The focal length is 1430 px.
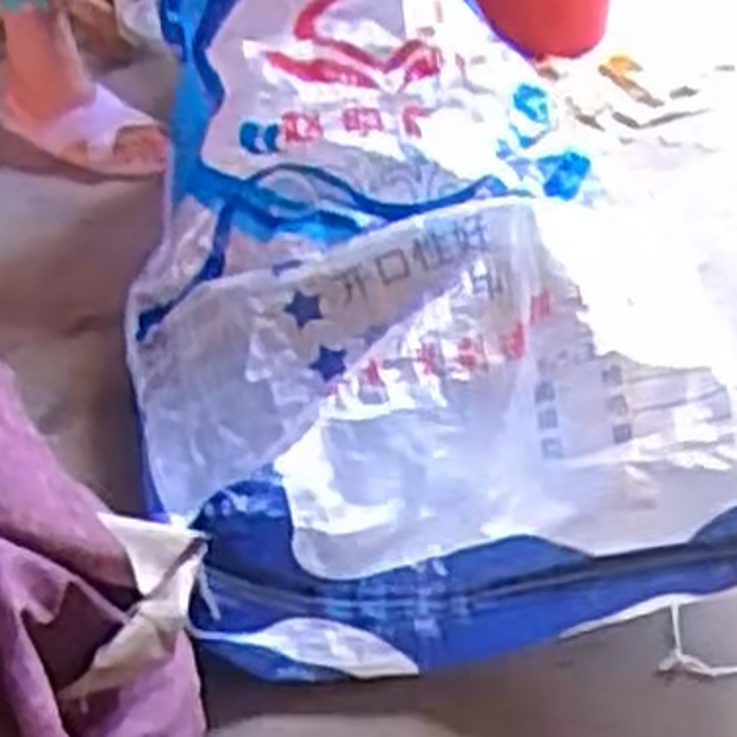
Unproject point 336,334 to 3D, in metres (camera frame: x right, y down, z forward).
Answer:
(-0.025, -0.026, 1.141)

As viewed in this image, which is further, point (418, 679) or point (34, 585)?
point (418, 679)

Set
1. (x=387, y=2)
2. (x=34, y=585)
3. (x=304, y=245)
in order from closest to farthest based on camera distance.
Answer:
1. (x=34, y=585)
2. (x=304, y=245)
3. (x=387, y=2)

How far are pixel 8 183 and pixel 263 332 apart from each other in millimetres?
562

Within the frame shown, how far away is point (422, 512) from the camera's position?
107.6 cm

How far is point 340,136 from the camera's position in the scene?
1291 mm

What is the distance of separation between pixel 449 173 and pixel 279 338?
0.239m

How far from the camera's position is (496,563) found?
1.021m

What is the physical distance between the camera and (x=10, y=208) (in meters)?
1.553

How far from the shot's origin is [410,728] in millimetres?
983

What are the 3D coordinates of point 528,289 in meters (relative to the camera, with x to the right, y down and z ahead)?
(0.124, -0.061, 1.108)

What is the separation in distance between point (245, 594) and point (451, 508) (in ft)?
0.586

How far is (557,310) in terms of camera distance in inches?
42.68

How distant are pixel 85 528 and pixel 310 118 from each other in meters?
0.580

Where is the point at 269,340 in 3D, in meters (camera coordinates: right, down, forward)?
(-0.077, -0.021, 1.138)

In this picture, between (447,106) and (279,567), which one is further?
(447,106)

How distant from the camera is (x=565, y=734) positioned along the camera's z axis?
3.213ft

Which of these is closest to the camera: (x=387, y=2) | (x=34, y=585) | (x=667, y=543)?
(x=34, y=585)

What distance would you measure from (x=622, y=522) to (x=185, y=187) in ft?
1.802

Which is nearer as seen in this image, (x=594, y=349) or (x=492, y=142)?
(x=594, y=349)

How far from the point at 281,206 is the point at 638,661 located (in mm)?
504

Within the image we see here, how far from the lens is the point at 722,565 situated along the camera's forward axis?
3.217 ft

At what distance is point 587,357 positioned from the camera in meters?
1.069
